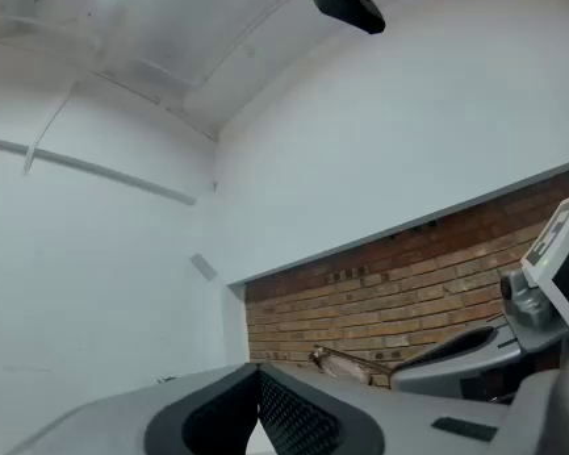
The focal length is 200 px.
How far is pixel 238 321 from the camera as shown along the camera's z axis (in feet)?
4.222

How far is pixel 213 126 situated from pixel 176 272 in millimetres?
1787

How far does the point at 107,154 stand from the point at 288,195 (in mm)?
1312

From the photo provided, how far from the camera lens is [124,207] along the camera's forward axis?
1.112 meters

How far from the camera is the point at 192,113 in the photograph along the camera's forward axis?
2010 mm

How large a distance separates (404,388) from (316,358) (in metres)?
0.083

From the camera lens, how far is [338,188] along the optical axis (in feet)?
3.365

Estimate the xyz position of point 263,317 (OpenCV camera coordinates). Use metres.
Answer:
(-0.133, 0.606, 1.239)

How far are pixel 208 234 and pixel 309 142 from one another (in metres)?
0.947

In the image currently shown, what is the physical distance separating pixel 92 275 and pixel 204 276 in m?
0.774

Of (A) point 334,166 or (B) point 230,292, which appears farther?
(B) point 230,292

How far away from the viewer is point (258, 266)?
1204 millimetres

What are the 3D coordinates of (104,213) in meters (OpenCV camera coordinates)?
(-1.133, -0.142, 0.983)

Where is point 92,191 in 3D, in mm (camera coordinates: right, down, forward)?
(-1227, -303, 965)

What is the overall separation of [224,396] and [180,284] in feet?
4.532

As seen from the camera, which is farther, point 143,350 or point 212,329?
point 212,329

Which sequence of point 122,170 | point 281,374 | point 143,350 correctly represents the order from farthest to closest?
point 122,170, point 143,350, point 281,374

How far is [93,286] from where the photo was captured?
2.526 ft

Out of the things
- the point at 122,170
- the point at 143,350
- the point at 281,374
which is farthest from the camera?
the point at 122,170

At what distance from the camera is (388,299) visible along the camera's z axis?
33.22 inches

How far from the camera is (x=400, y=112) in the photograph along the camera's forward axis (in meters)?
0.941

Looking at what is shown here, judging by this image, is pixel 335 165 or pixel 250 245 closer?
pixel 335 165

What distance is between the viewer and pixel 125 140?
1246 mm
